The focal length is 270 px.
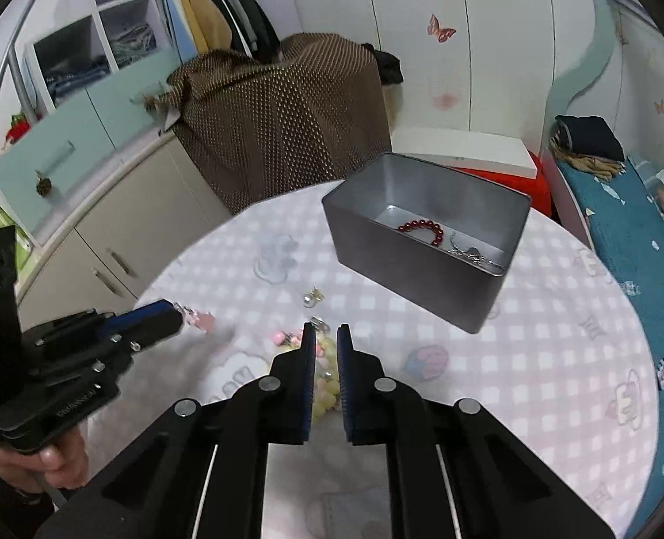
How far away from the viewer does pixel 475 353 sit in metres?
0.171

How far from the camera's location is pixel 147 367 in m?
0.213

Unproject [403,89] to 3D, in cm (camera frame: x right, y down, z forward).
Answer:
(33.7, -82.3, 102.8)

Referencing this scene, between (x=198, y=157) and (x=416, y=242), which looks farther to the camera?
(x=198, y=157)

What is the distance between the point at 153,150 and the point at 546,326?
3.059 feet

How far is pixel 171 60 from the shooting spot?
613 millimetres

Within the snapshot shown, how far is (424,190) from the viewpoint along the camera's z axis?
241 mm

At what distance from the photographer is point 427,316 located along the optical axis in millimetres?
200

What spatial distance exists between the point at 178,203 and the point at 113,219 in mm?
239

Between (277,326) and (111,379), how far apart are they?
0.469 feet

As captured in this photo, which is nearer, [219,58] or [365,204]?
[365,204]

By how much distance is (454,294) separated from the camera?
16.7 cm

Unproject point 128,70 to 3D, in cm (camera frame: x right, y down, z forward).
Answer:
(-63.4, -62.6, 49.5)

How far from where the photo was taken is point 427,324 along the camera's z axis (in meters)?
0.195

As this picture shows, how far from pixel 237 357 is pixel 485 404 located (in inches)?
7.56

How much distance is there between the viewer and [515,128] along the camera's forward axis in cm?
93.0

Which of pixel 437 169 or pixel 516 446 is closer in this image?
pixel 516 446

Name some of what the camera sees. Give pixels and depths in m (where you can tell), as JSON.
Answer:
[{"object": "red bead bracelet", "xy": [422, 231]}, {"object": "pink checked cloth", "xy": [546, 330], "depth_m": 0.162}, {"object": "pink charm", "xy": [202, 320]}, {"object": "yellow bead bracelet", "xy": [325, 385]}, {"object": "silver chain", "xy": [471, 255]}, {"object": "bed", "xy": [625, 224]}]
